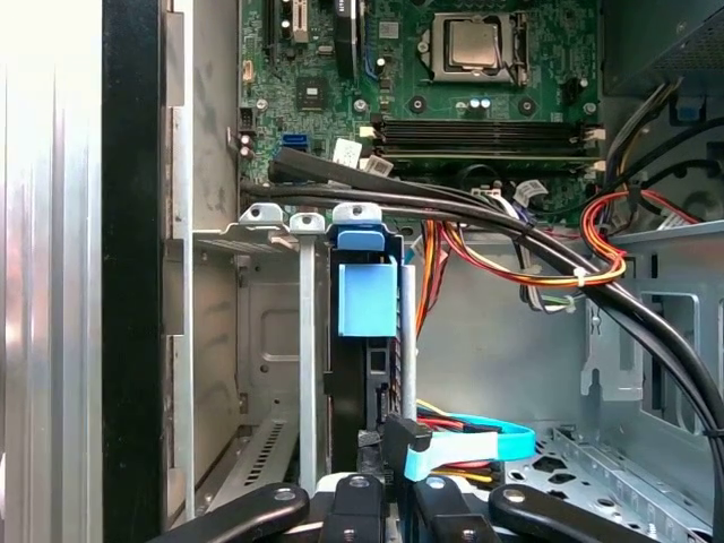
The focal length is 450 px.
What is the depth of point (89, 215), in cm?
31.3
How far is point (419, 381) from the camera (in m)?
0.318
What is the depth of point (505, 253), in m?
0.317
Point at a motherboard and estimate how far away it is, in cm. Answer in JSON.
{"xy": [441, 87], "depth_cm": 30.0}
